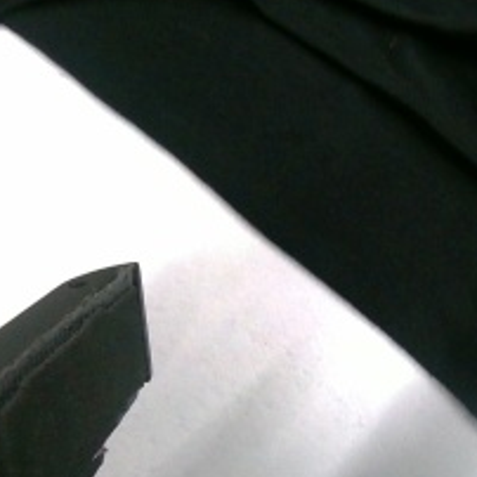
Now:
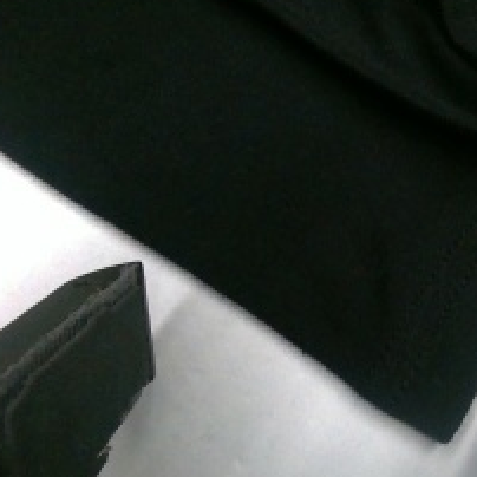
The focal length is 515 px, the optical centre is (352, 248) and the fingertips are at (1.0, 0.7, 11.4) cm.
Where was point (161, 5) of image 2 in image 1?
[336, 100]
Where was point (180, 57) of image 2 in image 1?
[348, 142]
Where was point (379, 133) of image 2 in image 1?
out of view
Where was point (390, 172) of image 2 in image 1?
out of view
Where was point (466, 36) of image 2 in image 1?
out of view
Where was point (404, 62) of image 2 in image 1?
out of view
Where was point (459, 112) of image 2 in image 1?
out of view
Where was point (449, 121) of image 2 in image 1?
out of view
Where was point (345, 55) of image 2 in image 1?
[473, 155]
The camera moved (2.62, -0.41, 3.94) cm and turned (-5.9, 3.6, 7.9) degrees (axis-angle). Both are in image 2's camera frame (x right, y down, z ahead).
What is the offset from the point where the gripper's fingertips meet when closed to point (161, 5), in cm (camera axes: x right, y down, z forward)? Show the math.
Same point in image 1: (336, 100)
Lens distortion: small
With the camera's turn undone = (336, 100) rotated by (5.9, -3.6, -7.9) degrees = (278, 46)
Disparity in x = 278 - 161 = 117 px
Pixels from centre = 278 - 352 = -74 px
Depth = (focal length * move right - pixels from centre * move ahead) / disparity = (515 * 2.62 - (-74) * 3.94) / 117 = (1349.3 - (-291.56)) / 117 = 1640.86 / 117 = 14.0 cm
Right of the camera = (x - centre x) * depth / focal length = (161 - 352) * 14.0 / 515 = -5.2 cm
Down from the camera = (y - centre y) * depth / focal length = (5 - 248) * 14.0 / 515 = -6.6 cm
Offset = (right, down, depth) - fingertips = (-5.2, -6.6, 14.0) - (1.0, 0.7, 11.4) = (-6.2, -7.3, 2.6) cm
Between the fingers? no
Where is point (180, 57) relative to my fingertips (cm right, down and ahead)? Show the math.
Same point in image 1: (348, 142)
Lens distortion: small
With the camera's turn undone = (348, 142) rotated by (5.9, -3.6, -7.9) degrees = (296, 89)
Disparity in x = 296 - 180 = 116 px
Pixels from centre = 296 - 352 = -56 px
Depth = (focal length * move right - pixels from centre * move ahead) / disparity = (515 * 2.62 - (-56) * 3.94) / 116 = (1349.3 - (-220.64)) / 116 = 1569.94 / 116 = 13.5 cm
Right of the camera = (x - centre x) * depth / focal length = (180 - 352) * 13.5 / 515 = -4.5 cm
Down from the camera = (y - centre y) * depth / focal length = (57 - 248) * 13.5 / 515 = -5.0 cm
Offset = (right, down, depth) - fingertips = (-4.5, -5.0, 13.5) - (1.0, 0.7, 11.4) = (-5.5, -5.7, 2.1) cm
Between the fingers? no
